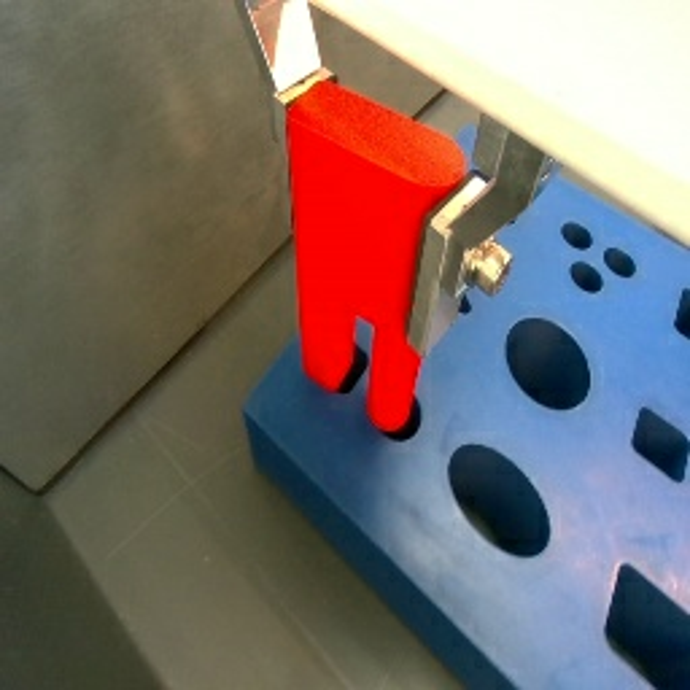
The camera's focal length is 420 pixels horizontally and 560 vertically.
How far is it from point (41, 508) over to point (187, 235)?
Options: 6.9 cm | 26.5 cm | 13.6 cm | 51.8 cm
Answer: 13.6 cm
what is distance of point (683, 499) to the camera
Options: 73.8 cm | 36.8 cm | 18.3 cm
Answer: 18.3 cm
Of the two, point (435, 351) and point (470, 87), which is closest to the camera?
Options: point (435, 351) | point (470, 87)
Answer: point (470, 87)
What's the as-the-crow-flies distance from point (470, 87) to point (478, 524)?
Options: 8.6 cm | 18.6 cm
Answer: 18.6 cm
